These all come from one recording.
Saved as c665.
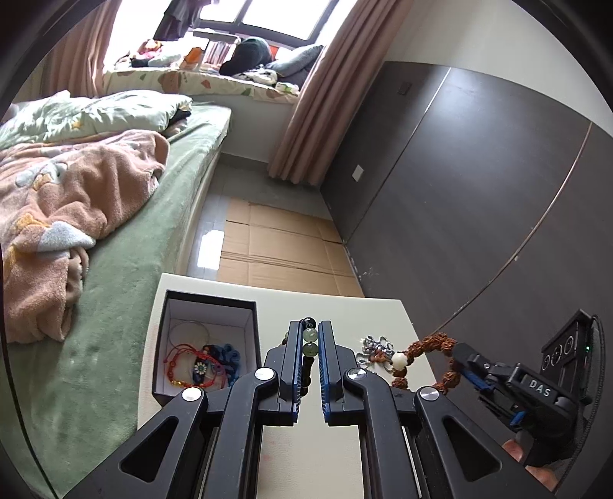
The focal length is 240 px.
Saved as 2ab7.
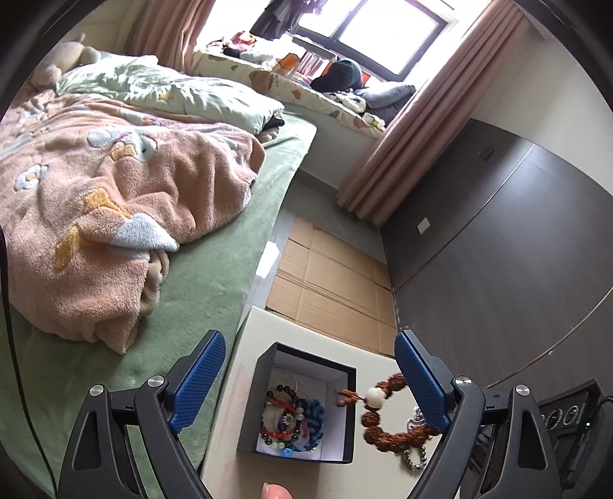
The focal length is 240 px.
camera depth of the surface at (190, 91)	51.9 cm.
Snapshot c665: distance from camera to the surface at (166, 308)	21.9 cm.
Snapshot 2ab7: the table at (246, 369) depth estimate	24.8 cm.
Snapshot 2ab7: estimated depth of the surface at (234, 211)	38.5 cm.
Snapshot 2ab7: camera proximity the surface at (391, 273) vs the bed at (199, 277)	The bed at (199, 277).
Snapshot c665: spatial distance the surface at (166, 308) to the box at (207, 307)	4.8 cm.
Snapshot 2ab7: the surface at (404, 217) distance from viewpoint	154.2 cm.
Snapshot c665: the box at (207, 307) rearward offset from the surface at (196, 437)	19.9 cm.
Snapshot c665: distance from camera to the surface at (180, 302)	23.3 cm.
